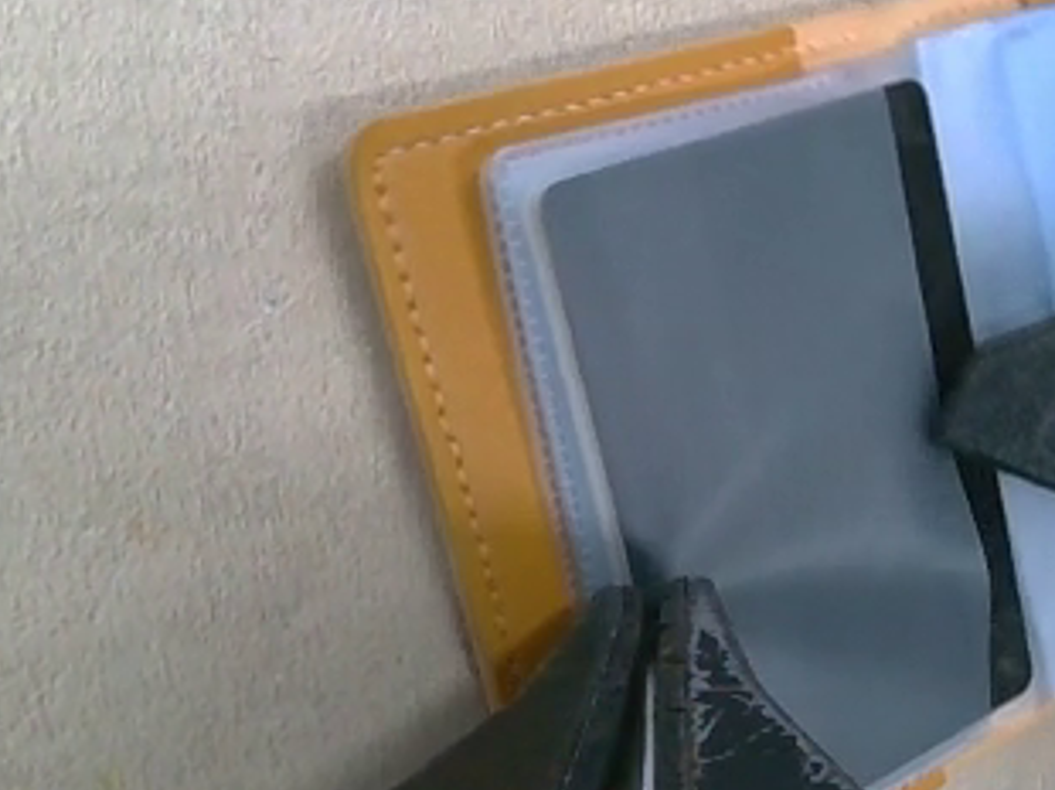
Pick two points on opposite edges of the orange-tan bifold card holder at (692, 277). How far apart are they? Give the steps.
Physical size ≈ 9.8 cm
Opposite edges: (828, 13), (994, 723)
Size in the image = √((994 − 828)² + (723 − 13)²) = 729 px
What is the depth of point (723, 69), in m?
0.16
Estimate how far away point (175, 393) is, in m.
0.13
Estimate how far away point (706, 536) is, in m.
0.16
